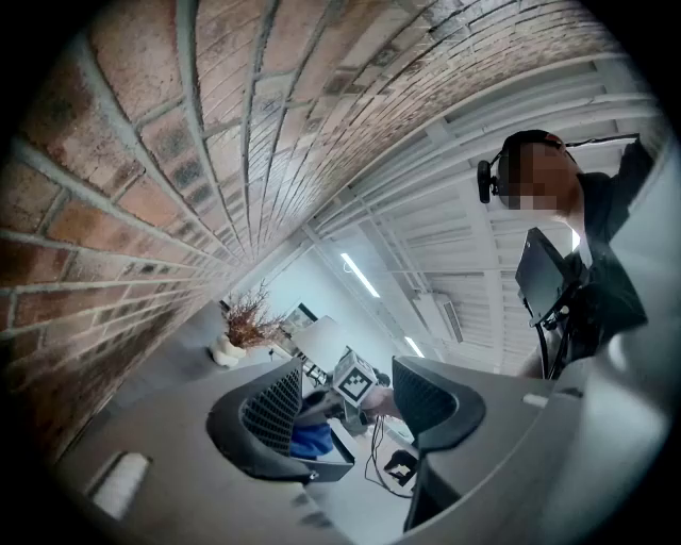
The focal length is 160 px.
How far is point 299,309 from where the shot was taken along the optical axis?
379.3 centimetres

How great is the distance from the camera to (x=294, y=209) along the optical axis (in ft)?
3.242

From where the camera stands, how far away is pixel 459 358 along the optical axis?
3745mm

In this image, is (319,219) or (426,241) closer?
(426,241)

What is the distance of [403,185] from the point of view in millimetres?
1410

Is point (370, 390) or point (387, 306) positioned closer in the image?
point (370, 390)

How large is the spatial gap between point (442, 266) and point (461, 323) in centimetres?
154.3

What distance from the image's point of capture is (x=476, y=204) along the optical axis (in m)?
1.248

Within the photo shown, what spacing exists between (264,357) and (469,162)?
2.191 metres

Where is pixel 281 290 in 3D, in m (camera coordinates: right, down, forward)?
(-1.446, 0.352, 3.555)

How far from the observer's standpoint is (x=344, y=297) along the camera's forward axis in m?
4.100

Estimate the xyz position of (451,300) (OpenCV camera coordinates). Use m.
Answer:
(1.998, 0.482, 2.652)

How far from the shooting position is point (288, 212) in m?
0.961

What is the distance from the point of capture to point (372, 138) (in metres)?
0.606

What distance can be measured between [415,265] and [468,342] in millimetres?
2538

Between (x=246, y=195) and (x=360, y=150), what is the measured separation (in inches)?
25.18

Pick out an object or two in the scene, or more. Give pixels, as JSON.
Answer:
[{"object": "cloth", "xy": [315, 439]}]

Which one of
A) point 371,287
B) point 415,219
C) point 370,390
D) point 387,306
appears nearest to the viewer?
point 370,390
